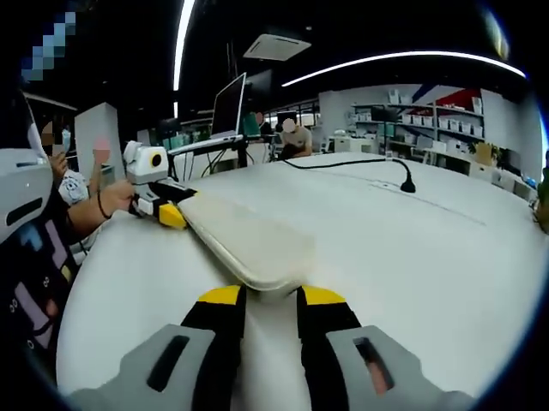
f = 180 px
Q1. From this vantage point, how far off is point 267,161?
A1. 2.06 metres

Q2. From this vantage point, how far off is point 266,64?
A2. 3.25 metres

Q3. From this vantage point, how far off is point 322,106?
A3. 5.21 metres

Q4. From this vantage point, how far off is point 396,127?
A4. 3.54 metres

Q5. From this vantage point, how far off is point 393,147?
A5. 3.70 metres

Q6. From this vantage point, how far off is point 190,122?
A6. 4.81 metres

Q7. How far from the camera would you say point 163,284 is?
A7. 0.14 metres

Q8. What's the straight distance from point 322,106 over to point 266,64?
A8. 2.67 metres

